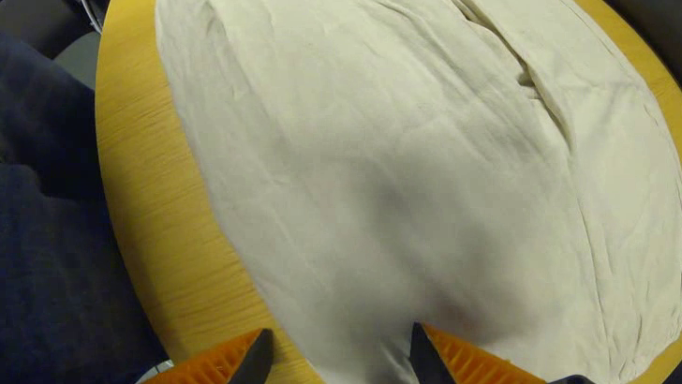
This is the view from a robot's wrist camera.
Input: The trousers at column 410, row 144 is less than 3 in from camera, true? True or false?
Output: false
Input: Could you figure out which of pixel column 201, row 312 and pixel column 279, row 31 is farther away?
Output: Pixel column 279, row 31 is further away.
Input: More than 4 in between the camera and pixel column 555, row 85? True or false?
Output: true
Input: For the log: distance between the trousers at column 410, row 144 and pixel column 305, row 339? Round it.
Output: Close to 5 in.
